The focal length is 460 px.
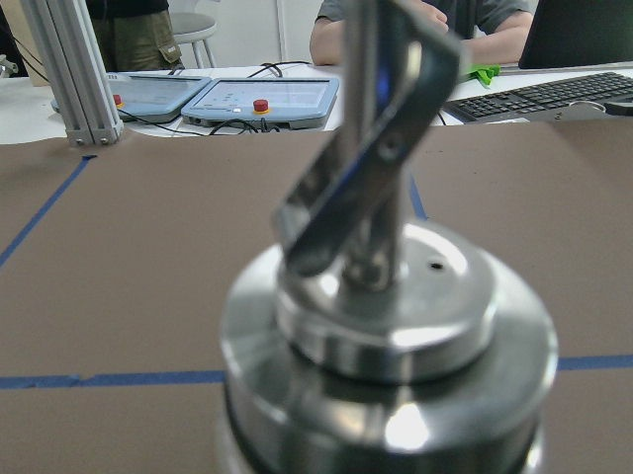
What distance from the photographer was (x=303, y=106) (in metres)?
0.907

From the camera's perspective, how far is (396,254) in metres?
0.138

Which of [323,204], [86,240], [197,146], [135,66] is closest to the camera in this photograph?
[323,204]

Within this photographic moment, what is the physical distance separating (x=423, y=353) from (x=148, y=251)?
351 millimetres

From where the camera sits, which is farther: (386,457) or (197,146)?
(197,146)

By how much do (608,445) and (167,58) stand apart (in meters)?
1.623

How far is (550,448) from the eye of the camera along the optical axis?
0.260 meters

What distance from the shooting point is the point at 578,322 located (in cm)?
33.6

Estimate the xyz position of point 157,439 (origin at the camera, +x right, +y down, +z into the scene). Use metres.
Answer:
(-0.096, 0.123, 0.274)

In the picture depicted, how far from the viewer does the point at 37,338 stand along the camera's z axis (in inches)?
13.53

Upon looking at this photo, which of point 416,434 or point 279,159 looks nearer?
point 416,434

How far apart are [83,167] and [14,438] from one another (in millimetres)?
373

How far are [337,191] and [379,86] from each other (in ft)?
0.091

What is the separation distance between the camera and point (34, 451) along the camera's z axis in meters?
0.271

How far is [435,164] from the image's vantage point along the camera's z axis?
53.9 cm

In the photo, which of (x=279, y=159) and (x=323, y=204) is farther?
(x=279, y=159)

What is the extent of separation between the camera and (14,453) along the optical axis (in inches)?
10.63

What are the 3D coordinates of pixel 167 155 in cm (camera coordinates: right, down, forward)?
(-19.2, -10.3, 58.7)

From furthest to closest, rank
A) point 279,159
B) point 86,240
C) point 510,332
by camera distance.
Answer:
point 279,159, point 86,240, point 510,332

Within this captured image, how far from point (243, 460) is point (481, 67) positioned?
1129 mm

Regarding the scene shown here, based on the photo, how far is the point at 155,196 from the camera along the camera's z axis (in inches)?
19.91

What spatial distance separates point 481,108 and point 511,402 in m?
0.849

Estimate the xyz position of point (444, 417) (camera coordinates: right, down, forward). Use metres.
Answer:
(0.036, 0.052, 0.130)
